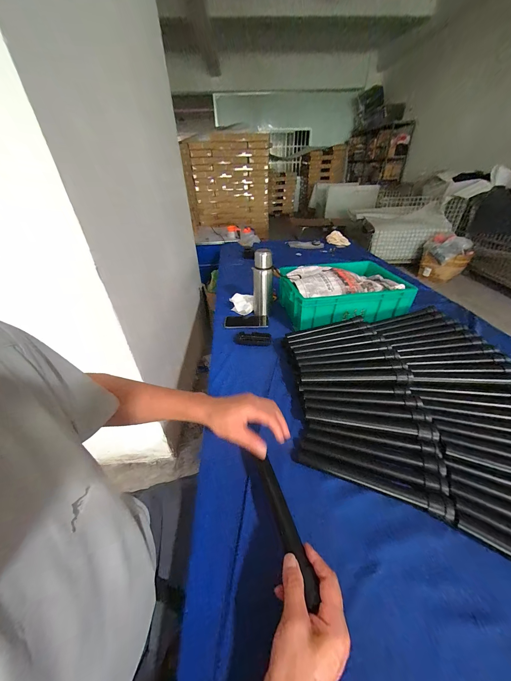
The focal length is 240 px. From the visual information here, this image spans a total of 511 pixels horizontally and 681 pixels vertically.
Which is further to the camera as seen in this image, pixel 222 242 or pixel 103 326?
pixel 222 242

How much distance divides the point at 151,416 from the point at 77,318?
475mm

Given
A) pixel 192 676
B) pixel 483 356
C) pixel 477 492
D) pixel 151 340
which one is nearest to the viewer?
pixel 192 676

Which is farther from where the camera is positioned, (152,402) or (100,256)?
(100,256)

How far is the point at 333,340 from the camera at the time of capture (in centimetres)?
67.6

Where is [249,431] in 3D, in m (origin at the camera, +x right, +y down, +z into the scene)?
(-0.011, 0.148, 0.392)

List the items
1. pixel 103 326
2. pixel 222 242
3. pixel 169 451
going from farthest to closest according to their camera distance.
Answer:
pixel 222 242
pixel 169 451
pixel 103 326

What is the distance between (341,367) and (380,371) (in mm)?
87

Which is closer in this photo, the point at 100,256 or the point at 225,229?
the point at 100,256

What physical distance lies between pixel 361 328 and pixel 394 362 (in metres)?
0.152

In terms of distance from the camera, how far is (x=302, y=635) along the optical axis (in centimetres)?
24.1

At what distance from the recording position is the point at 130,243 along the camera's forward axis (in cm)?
60.2

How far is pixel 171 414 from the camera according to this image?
0.408m

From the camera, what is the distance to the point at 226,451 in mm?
486

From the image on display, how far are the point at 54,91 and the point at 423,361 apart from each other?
791 mm

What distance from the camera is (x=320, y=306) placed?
29.64 inches

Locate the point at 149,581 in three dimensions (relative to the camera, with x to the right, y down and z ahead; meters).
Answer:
(-0.160, 0.364, 0.362)

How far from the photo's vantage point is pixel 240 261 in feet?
4.786

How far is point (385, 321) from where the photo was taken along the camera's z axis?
75.2 centimetres

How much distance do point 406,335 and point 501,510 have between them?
1.399 feet

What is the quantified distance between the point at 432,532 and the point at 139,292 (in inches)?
34.28

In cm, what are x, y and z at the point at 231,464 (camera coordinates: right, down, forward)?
(-4.8, 24.3, 47.2)

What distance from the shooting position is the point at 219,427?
0.395m
